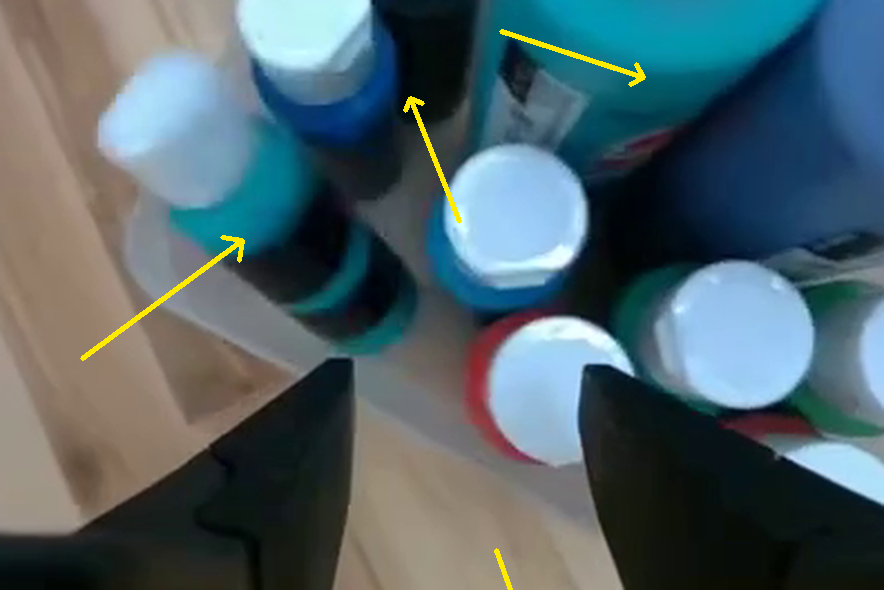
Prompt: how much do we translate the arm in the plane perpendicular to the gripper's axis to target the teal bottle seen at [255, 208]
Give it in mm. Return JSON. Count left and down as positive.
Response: {"left_mm": 37, "down_mm": -20}

